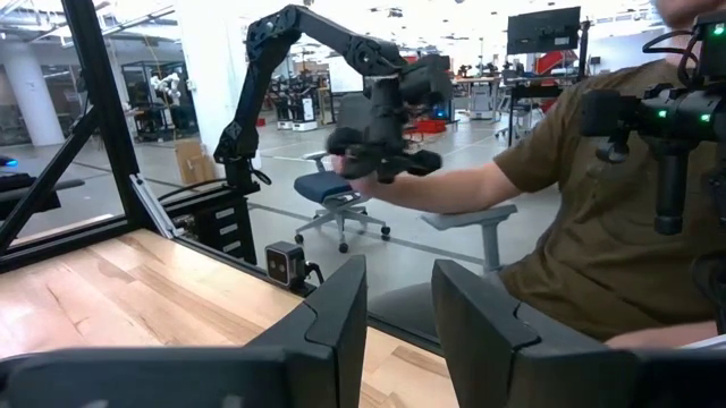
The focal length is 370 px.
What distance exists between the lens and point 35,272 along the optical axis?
588 mm

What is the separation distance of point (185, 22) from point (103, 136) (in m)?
3.315

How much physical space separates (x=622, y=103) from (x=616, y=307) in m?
0.283

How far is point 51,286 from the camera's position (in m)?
0.537

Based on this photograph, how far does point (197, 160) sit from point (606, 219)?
348.4 centimetres

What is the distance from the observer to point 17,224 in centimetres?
62.1

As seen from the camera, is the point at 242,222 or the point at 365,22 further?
the point at 365,22

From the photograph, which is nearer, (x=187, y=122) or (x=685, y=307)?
(x=685, y=307)

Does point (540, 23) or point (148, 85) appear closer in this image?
point (540, 23)

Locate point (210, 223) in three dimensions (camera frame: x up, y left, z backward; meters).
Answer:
(-0.039, 0.375, -0.882)

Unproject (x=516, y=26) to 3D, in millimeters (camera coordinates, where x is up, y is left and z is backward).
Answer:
(1405, -1166, -2826)

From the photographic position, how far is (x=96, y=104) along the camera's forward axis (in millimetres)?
666

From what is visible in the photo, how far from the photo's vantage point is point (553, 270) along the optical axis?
54.9 centimetres

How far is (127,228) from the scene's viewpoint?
2.414 feet

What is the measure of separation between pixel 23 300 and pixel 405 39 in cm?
443.4

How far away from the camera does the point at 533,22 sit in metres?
2.769

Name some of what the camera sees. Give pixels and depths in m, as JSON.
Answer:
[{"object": "seated person", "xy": [590, 215], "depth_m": 0.510}]

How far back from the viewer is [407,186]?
0.607 metres
